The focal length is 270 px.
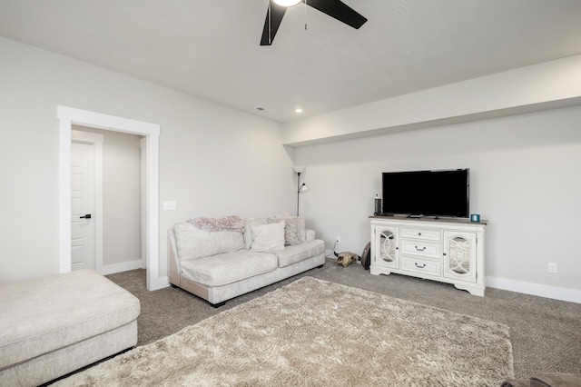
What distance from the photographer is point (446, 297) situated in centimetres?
322

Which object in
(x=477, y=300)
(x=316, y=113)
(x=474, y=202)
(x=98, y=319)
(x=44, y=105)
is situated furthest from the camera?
(x=316, y=113)

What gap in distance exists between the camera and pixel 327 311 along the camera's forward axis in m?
2.76

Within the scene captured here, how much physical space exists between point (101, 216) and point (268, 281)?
2.82 m

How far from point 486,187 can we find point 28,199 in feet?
17.2

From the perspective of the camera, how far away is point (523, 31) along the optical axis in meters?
2.29

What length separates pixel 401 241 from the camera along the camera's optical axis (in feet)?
12.8

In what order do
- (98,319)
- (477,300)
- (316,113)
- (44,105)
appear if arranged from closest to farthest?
1. (98,319)
2. (44,105)
3. (477,300)
4. (316,113)

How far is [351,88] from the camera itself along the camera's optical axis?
3566mm

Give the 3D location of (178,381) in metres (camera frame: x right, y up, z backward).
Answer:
(-0.73, -1.21, -1.73)

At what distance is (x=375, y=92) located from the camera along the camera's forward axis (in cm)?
370

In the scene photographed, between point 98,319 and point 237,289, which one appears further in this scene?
point 237,289

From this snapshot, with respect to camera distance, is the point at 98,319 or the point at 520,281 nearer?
the point at 98,319

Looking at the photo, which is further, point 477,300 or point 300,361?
point 477,300

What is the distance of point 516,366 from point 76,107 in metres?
4.54

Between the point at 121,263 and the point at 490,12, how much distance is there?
5.46 metres

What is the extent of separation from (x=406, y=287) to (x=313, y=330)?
1767 mm

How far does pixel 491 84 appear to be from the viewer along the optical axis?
3152mm

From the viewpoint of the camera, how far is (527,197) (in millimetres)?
3352

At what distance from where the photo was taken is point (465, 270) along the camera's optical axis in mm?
3391

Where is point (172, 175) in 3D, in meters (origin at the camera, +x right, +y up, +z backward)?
(-1.59, 0.24, -3.63)

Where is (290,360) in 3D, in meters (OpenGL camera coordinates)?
(0.00, -1.22, -1.96)

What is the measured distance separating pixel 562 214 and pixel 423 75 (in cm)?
231
